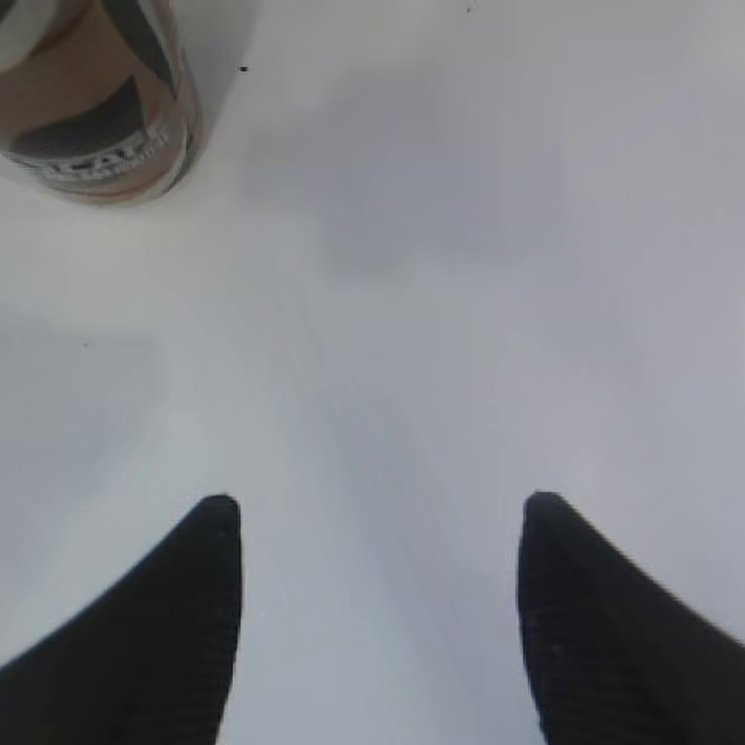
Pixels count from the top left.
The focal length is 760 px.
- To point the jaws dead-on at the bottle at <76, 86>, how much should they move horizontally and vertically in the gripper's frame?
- 0.063 m to the left, 0.066 m up.
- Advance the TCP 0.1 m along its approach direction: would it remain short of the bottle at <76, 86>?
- No.
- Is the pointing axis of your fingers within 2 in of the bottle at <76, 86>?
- No.
